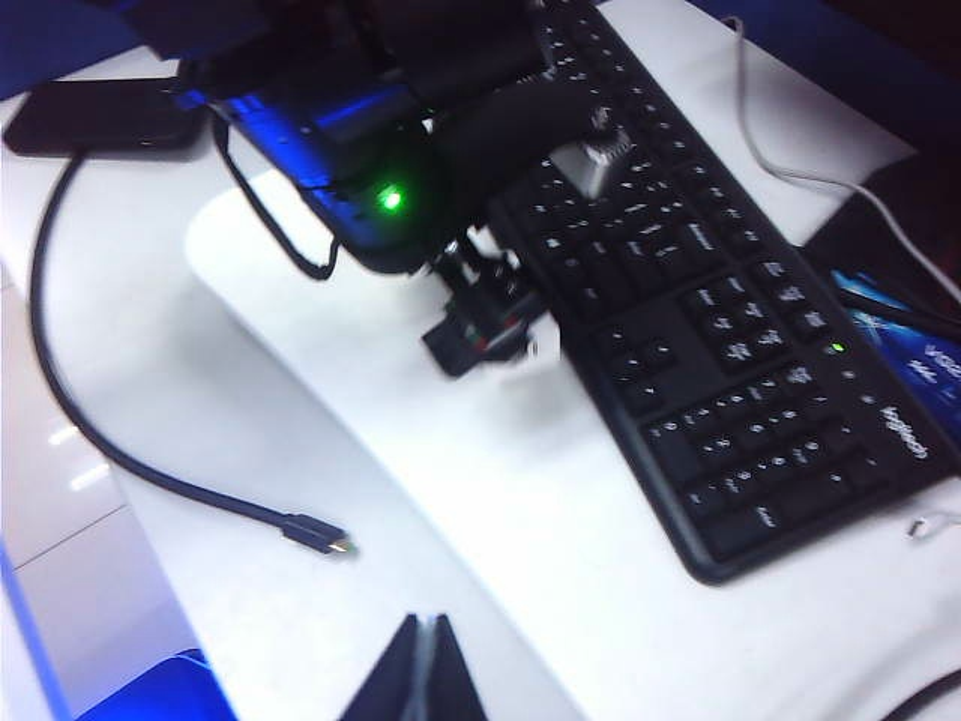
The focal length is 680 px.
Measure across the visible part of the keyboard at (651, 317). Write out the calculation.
True span ≈ 15.2 cm
Endpoints: (579, 375), (771, 222)
Span in pixels = √((771 − 579)² + (375 − 222)²) = 246 px
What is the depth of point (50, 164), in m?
0.554
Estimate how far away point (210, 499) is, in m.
0.390
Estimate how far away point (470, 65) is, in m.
0.219
